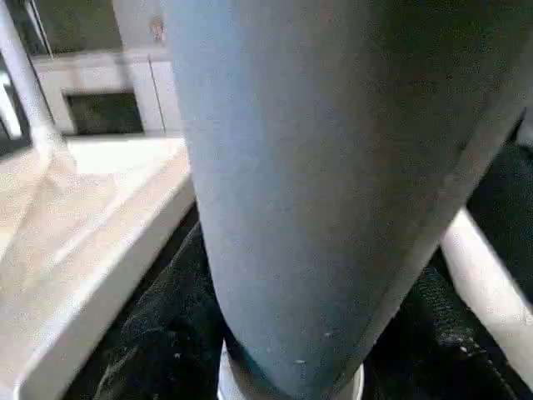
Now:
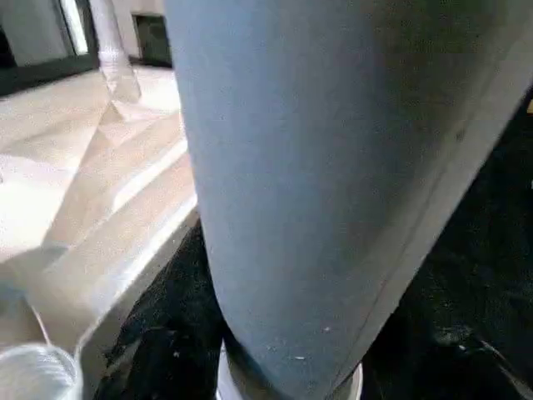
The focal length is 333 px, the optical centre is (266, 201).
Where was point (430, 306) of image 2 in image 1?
on the gripper
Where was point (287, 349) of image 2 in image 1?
on the gripper
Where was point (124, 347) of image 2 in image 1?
on the gripper
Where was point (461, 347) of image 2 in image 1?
on the gripper
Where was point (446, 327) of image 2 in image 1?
on the gripper
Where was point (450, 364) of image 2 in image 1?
on the gripper
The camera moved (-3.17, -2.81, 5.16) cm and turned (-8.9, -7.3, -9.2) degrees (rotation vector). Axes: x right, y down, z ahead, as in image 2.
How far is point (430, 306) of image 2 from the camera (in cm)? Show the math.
Match in image 1: it moves with the camera, so can't triangulate
Estimated depth ≈ 7.5 cm
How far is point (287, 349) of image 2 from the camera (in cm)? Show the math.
Match in image 1: it moves with the camera, so can't triangulate
Estimated depth ≈ 7.4 cm
